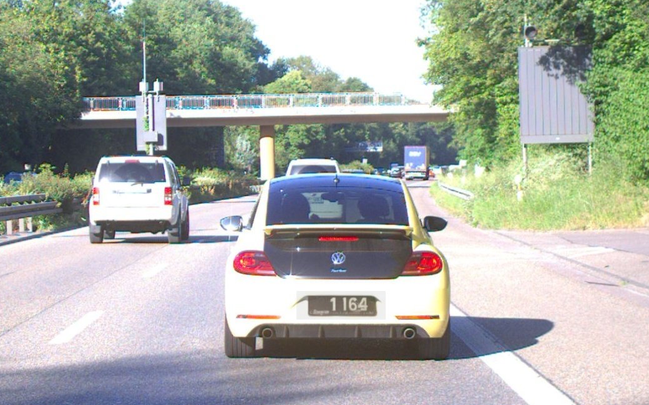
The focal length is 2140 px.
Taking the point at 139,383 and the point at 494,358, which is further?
the point at 494,358

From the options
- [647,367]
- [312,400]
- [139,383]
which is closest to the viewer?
[312,400]

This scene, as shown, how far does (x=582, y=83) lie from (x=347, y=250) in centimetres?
4639

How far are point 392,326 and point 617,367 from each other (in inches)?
102

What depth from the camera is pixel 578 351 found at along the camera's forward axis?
729 inches

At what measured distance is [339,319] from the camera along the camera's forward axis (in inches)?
606

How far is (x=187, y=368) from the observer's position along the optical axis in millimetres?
16741

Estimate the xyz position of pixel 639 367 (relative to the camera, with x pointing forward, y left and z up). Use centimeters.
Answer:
(1706, -249, -130)

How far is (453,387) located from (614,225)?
3166 cm

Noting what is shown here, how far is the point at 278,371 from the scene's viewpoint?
16.3 m

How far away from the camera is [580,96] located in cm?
6140

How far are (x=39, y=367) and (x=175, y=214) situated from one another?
24991mm

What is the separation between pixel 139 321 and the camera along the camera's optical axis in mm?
21514

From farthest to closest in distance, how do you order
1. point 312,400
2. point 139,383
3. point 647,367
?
1. point 647,367
2. point 139,383
3. point 312,400

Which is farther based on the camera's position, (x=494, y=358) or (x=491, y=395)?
(x=494, y=358)

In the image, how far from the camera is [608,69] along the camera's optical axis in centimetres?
6133

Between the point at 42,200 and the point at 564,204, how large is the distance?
12.7m

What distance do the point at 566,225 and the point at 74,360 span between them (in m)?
32.4

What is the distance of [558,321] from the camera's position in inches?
863

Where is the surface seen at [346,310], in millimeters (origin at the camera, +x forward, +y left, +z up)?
(15315, -158, -768)

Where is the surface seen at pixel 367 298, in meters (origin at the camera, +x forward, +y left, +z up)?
(15.36, -0.31, -0.68)

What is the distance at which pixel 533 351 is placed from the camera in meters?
18.6
